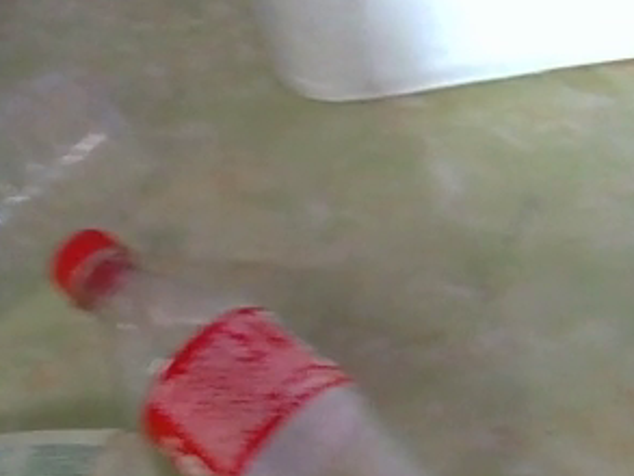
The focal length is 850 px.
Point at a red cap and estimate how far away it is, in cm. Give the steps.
Position in the image: (89, 262)
Endpoints: (62, 291), (115, 238)
Apparent span = √((115 − 62)² + (291 − 238)²) = 75 px
Real span ≈ 3.0 cm
Distance from the camera = focal length × real span / apparent span = 850 × 3.0 / 75 = 34.0 cm
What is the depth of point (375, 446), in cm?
28.0
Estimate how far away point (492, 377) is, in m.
0.323
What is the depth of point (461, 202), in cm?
36.0
